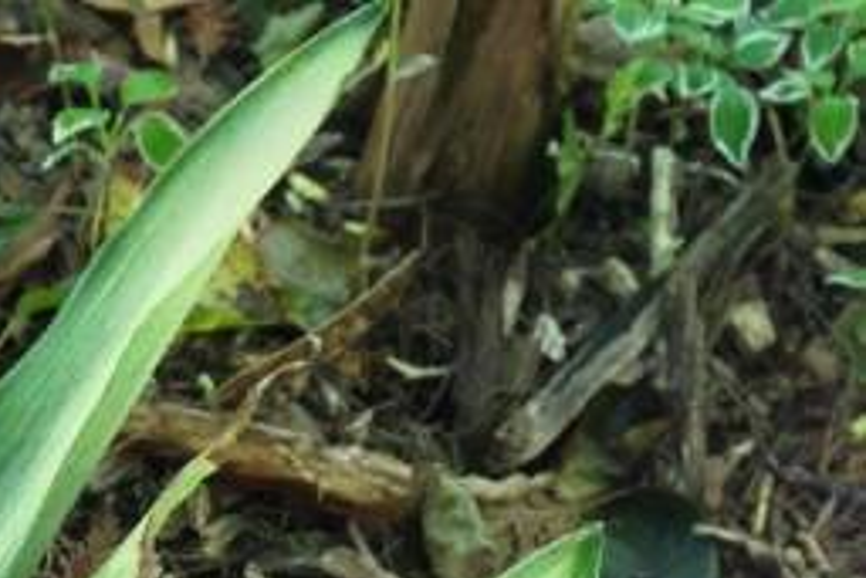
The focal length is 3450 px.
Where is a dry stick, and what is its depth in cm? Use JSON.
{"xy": [641, 322], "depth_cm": 122.7}
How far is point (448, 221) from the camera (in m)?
1.239
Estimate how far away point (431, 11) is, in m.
1.164
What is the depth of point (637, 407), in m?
1.222
